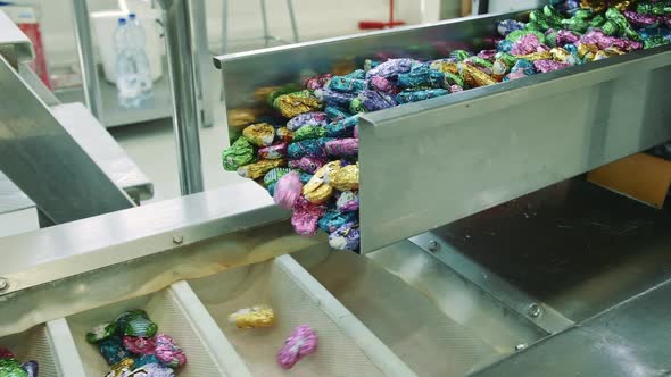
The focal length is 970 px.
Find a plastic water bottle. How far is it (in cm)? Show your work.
Location: (125, 68)
Endpoints: (119, 18), (130, 107)
Size in pixels = √((130 − 119)² + (107 − 18)²) = 90 px
Real size ≈ 32.0 cm
Depth = focal length × real size / size in pixels = 970 × 32.0 / 90 = 344.9 cm
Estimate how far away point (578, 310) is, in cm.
141.0
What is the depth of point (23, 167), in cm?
161.4
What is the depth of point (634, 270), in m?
1.482
